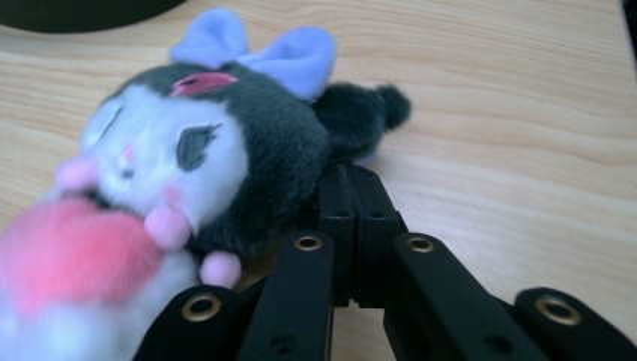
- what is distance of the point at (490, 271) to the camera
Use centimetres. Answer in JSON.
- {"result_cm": 11.5}
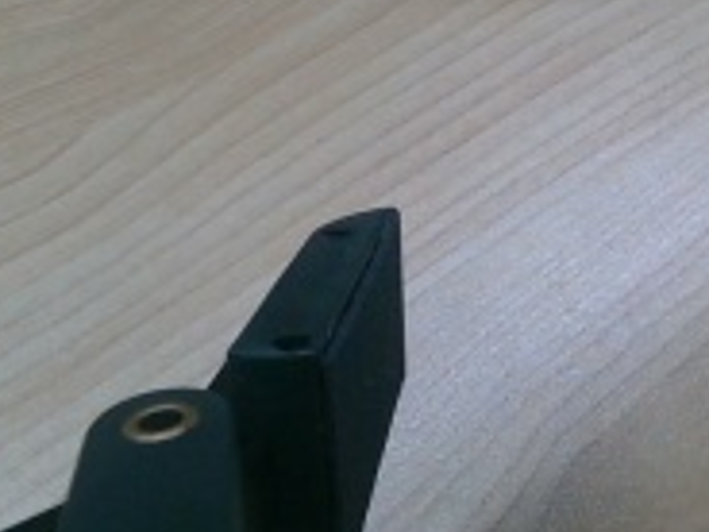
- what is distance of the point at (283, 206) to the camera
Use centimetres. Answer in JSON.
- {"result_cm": 17.0}
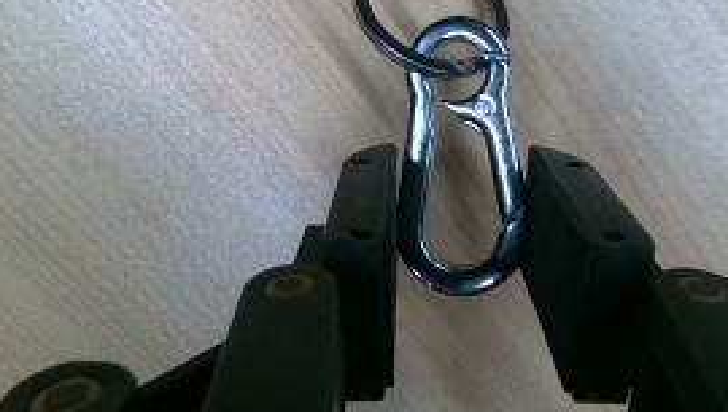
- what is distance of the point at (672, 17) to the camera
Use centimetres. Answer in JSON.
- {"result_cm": 11.1}
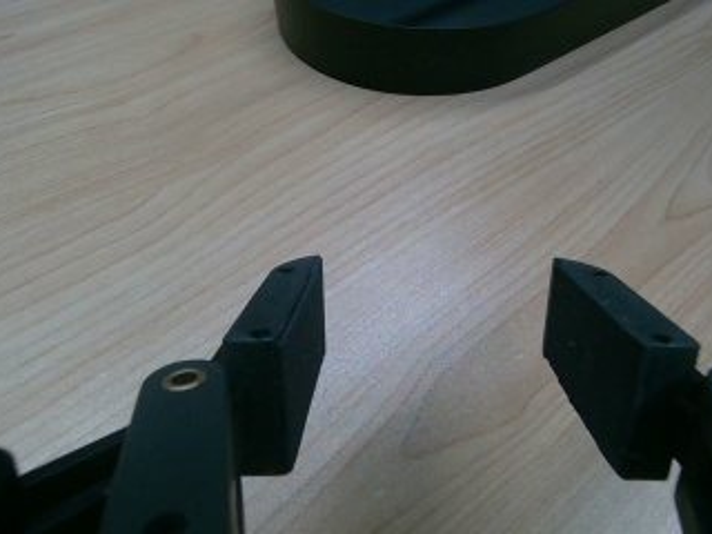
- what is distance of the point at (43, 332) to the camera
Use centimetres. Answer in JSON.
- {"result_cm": 15.0}
